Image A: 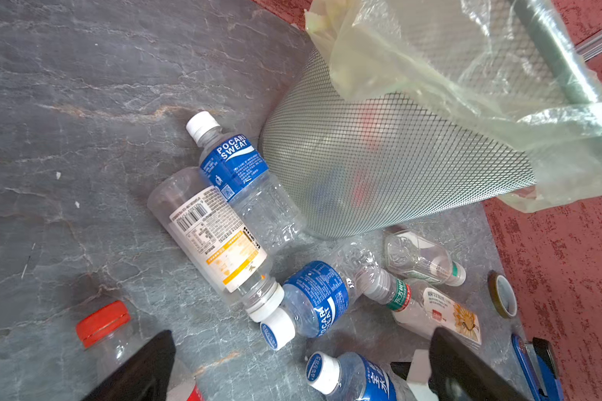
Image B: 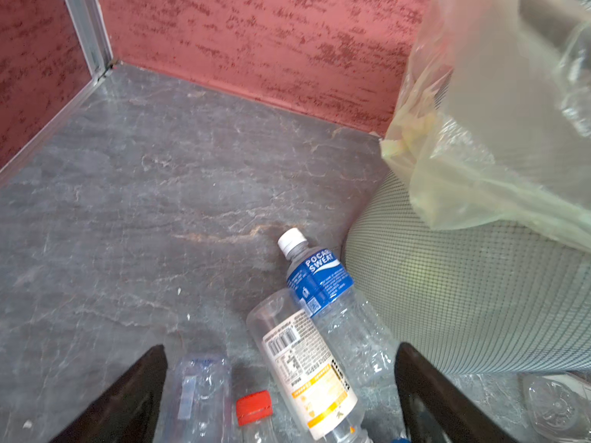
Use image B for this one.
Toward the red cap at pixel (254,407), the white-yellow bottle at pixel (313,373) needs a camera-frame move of 1.9 inches left, 0.8 inches down and 0.3 inches back.
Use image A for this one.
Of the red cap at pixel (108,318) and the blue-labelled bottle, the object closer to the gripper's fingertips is the red cap.
